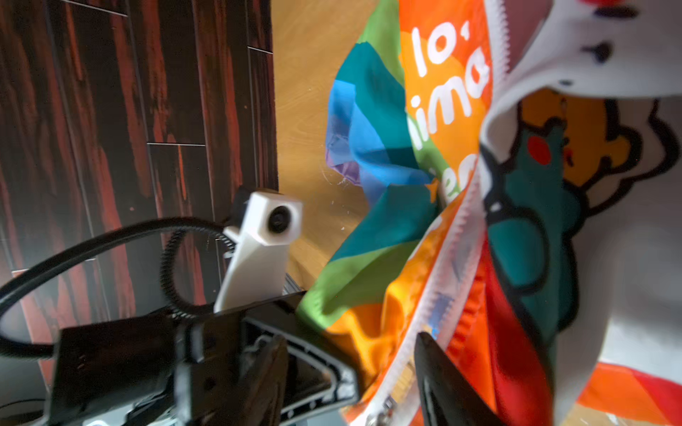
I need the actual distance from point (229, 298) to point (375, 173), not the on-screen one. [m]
About 0.136 meters.
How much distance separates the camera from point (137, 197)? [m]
0.532 meters, roughly.
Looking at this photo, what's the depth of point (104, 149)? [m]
Maybe 0.489 meters.
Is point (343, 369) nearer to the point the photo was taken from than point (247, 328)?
yes
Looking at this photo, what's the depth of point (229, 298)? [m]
About 0.159 meters.
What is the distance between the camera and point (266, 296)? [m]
It's roughly 0.171 meters from the lens.
